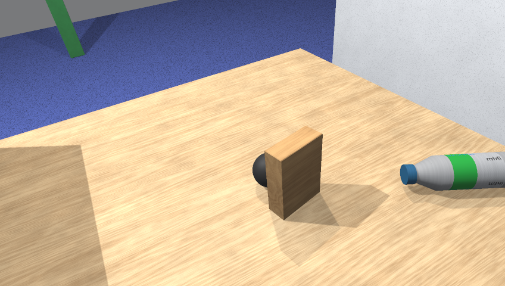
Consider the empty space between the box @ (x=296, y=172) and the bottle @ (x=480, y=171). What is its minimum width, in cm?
approx. 12 centimeters
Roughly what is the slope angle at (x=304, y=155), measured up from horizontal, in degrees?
approx. 90°
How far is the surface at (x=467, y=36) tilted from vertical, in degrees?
approx. 0°
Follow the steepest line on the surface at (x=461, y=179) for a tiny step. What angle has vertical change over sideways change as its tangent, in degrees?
approx. 70°
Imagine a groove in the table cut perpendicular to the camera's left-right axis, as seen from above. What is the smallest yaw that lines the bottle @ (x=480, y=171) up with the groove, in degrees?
approx. 85°
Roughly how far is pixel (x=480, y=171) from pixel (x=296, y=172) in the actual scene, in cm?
approx. 26 centimeters
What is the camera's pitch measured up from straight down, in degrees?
approx. 53°
